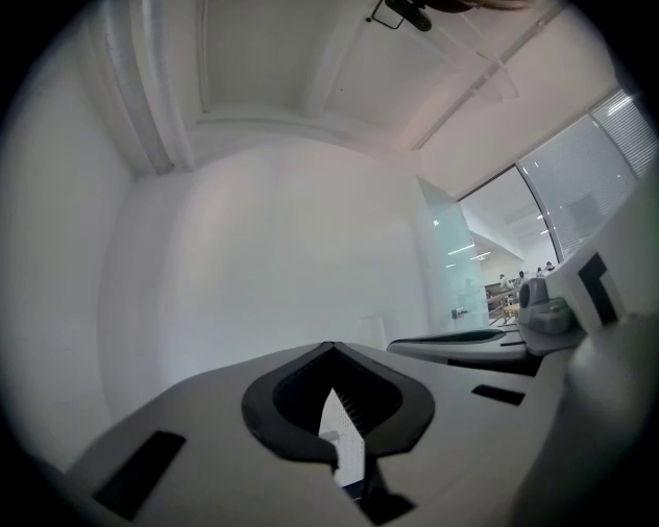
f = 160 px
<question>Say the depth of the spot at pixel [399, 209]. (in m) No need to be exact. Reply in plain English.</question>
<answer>I'd estimate 1.22 m.</answer>
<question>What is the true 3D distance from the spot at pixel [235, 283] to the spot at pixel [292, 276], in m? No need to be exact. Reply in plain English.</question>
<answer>Looks like 0.29 m.</answer>
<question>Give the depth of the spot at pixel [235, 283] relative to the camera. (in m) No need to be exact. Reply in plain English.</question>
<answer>Its depth is about 0.71 m.</answer>
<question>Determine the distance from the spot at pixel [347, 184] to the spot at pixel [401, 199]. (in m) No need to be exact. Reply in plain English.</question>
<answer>Straight line: 0.54 m.</answer>
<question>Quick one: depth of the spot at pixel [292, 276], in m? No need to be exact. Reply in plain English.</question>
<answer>0.81 m, roughly.</answer>
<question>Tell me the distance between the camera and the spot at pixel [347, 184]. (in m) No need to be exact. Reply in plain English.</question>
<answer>It's about 1.11 m away.</answer>
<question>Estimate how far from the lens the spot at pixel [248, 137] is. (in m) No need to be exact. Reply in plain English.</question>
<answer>It's about 0.97 m away.</answer>
